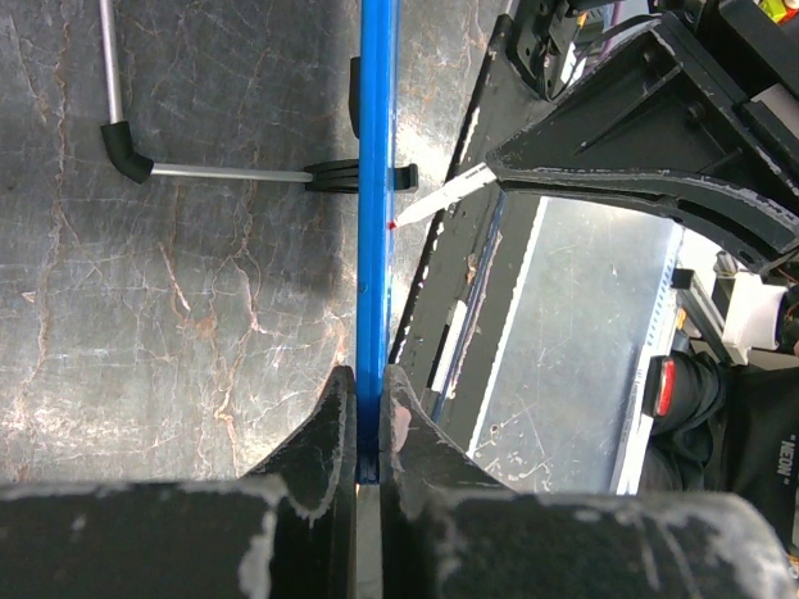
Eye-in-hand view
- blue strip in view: yes
